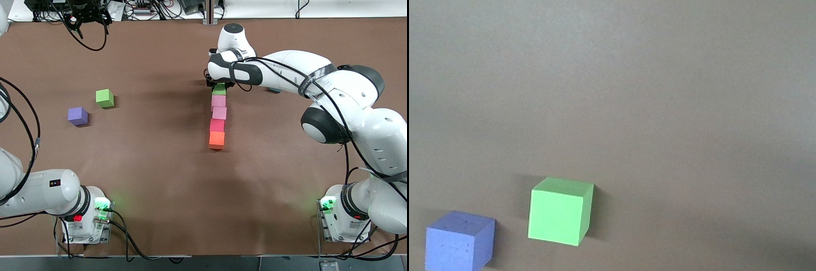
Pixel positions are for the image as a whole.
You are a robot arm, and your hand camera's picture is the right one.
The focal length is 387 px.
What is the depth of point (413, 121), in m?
0.49
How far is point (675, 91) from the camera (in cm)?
45.0
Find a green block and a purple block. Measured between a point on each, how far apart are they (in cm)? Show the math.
Green block: pixel (560, 212), depth: about 43.7 cm
Purple block: pixel (458, 245), depth: about 46.6 cm
Difference across the image: about 13.6 cm
Depth difference = 46.6 - 43.7 = 2.9 cm
Straight-line distance = sqrt(difference across the image^2 + depth difference^2) = sqrt(13.6^2 + 2.9^2) = 13.9 cm
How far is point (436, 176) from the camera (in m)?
0.51
